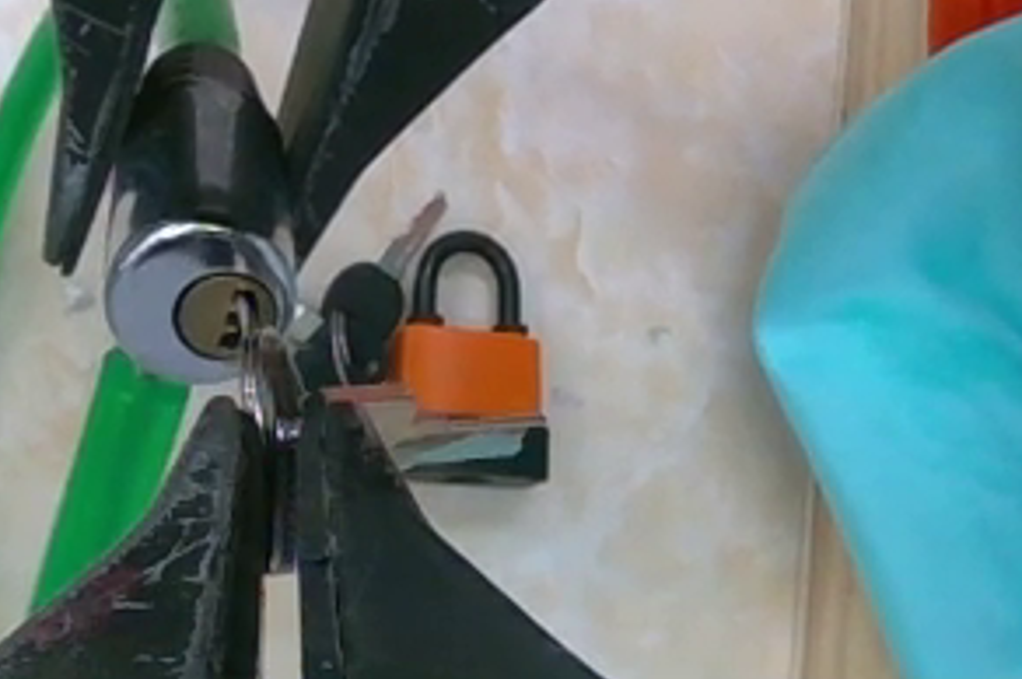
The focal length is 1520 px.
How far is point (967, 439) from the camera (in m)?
0.418
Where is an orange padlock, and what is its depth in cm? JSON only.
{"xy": [467, 372], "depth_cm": 42.1}
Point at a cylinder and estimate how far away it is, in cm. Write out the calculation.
Location: (201, 281)
Edge pixels: (113, 215), (288, 215)
Apparent size = 288 - 113 = 175 px
Physical size: about 1.9 cm
Distance from the camera = focal length * physical size / apparent size = 1520 * 1.9 / 175 = 16.5 cm
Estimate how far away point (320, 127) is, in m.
0.186
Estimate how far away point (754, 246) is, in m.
0.479
